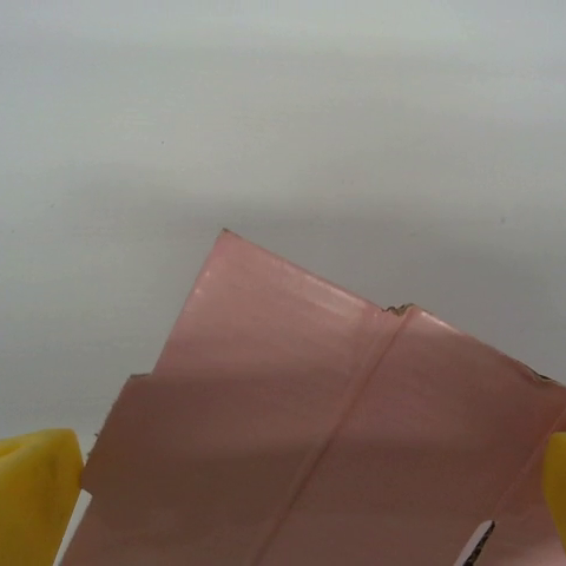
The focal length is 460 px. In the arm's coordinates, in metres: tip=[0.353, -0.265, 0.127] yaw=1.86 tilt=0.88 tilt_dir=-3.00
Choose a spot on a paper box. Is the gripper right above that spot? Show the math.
Paper box: at (330, 438)
Where the gripper would land: (311, 455)
Offset right in the image ~ 0.004 m
Offset up in the image ~ 0.003 m
Image right, in the arm's axes = (cos(yaw), sin(yaw)) = (cos(1.86), sin(1.86)) = (-0.285, 0.958)
Image up, in the arm's axes = (-sin(yaw), cos(yaw)) = (-0.958, -0.285)
Move = offset right * image right + offset up * image up = 0.004 * (-0.285, 0.958) + 0.003 * (-0.958, -0.285) = (-0.004, 0.003) m
Target = tip + move = (0.353, -0.265) + (-0.004, 0.003) = (0.349, -0.262) m
Length of the move = sqrt((-0.004)**2 + 0.003**2) = 0.005 m
Lined up (within 0.02 m)? 0.005 < 0.02, so yes
